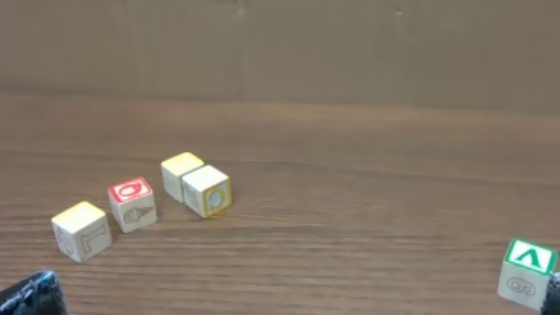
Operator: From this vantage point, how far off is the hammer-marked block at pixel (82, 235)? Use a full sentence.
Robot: Seen from the camera, the hammer-marked block at pixel (82, 235) lies at a depth of 15 inches.
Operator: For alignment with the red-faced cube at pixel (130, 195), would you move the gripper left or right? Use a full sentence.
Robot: Relative to the end effector, the red-faced cube at pixel (130, 195) falls on the left.
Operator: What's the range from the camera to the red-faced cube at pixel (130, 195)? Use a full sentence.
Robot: The distance between the lens and the red-faced cube at pixel (130, 195) is 16 inches.
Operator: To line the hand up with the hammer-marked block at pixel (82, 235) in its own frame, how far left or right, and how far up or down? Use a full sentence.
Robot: The in-plane displacement from the gripper axis to the hammer-marked block at pixel (82, 235) amounts to 7 inches to the left and 6 inches down.
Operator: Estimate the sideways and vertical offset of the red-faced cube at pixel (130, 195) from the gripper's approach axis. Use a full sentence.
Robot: The sideways and vertical offset from the gripper's axis to the red-faced cube at pixel (130, 195) is 6 inches to the left and 6 inches down.
